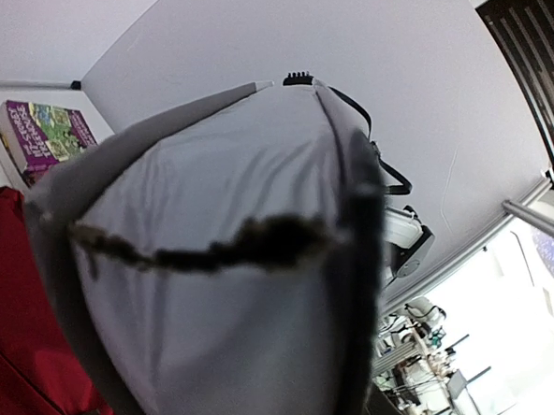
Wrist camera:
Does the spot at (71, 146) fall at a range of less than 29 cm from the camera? no
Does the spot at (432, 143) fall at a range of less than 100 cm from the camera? yes
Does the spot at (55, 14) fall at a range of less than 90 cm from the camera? yes
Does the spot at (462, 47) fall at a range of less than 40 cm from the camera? no
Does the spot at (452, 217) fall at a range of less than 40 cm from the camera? no
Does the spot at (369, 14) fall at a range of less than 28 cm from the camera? no
